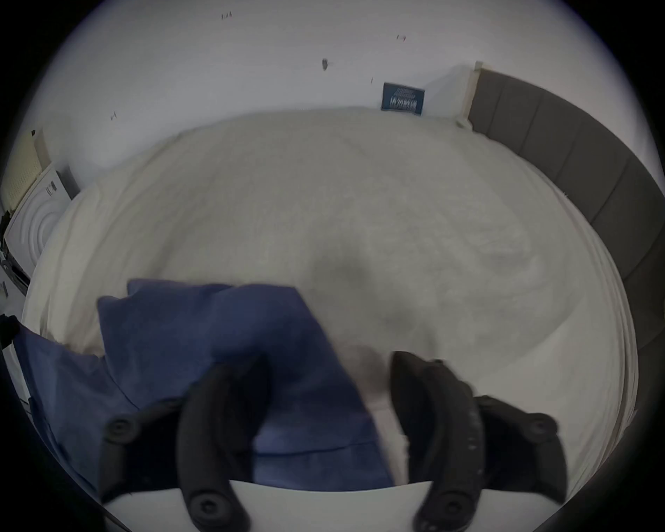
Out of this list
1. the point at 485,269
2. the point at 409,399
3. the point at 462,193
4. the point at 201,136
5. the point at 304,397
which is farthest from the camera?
the point at 201,136

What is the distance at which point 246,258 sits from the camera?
15.4 cm

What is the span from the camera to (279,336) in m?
0.117

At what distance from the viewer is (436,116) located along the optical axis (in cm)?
60.8

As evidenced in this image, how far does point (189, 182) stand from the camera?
233 mm

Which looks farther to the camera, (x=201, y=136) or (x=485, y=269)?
(x=201, y=136)

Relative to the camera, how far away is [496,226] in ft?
0.598

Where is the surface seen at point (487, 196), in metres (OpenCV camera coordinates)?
(0.223, -0.101, 0.218)

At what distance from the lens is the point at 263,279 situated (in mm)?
143

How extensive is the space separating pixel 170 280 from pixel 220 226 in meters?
0.072

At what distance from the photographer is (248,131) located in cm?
36.8

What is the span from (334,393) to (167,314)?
13.0 cm

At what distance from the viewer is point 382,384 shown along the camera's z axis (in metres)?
0.103

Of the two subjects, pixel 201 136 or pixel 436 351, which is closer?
pixel 436 351

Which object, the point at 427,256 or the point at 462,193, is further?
the point at 462,193

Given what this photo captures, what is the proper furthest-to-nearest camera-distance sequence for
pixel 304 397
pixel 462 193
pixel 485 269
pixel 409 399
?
pixel 462 193
pixel 485 269
pixel 304 397
pixel 409 399

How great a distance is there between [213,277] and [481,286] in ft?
0.738

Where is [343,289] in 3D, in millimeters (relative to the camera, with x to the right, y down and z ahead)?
(8, 16, 140)

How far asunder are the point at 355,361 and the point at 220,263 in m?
0.131

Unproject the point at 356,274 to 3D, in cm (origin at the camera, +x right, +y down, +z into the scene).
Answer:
(1.7, 0.6, 14.6)

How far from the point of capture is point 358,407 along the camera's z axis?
9.5cm

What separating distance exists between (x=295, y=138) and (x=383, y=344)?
36.0cm

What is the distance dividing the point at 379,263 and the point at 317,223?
6.6cm
